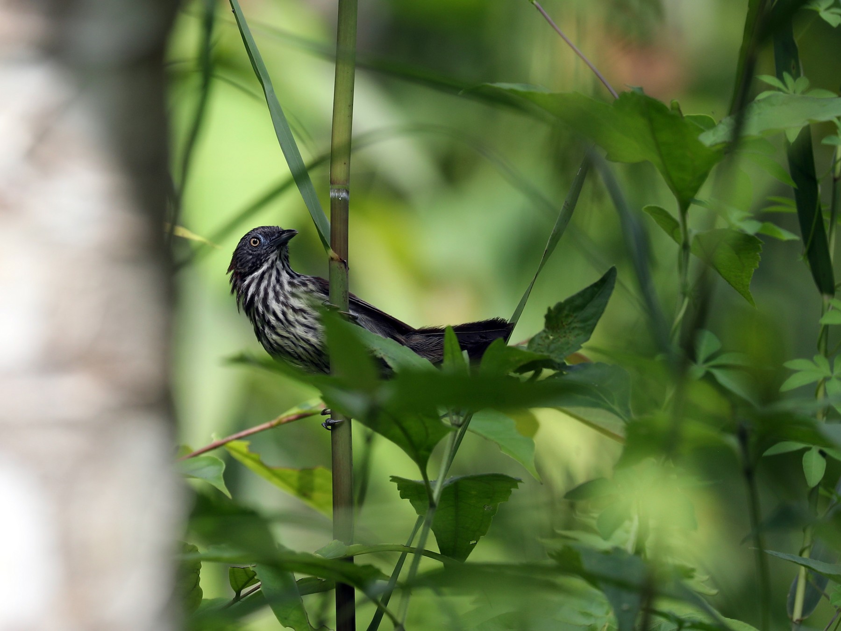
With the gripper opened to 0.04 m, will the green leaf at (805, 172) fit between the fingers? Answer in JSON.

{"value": true}

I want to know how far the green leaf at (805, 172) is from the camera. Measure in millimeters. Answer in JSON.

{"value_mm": 720}

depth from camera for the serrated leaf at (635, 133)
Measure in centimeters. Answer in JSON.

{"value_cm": 61.8}

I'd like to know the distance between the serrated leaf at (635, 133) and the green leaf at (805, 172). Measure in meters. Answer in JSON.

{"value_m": 0.172}

